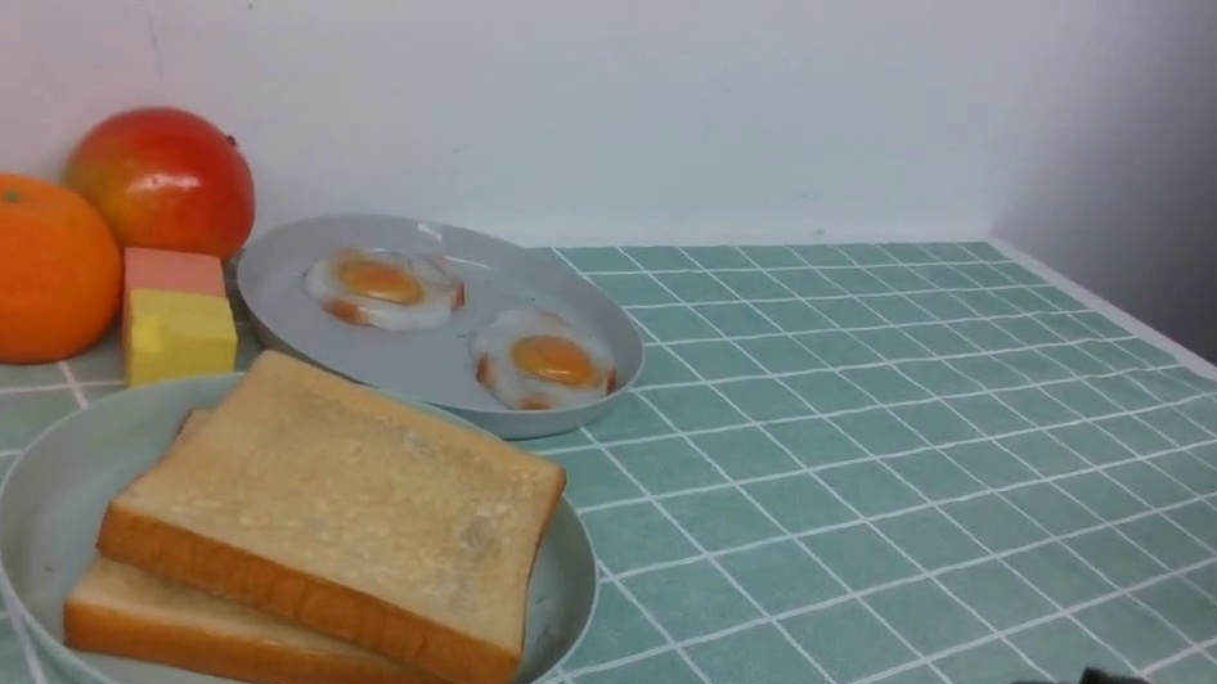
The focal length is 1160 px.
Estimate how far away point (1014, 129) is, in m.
0.909
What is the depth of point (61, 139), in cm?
51.0
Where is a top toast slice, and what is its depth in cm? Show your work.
Location: (335, 509)
Edge pixels: (172, 448), (527, 578)
Size in pixels = sqrt((527 - 172)^2 + (578 - 448)^2) = 378 px
Physical size: about 11.1 cm
Distance from the camera = focal length * physical size / size in pixels = 1160 * 11.1 / 378 = 34.1 cm
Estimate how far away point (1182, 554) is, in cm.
58.4
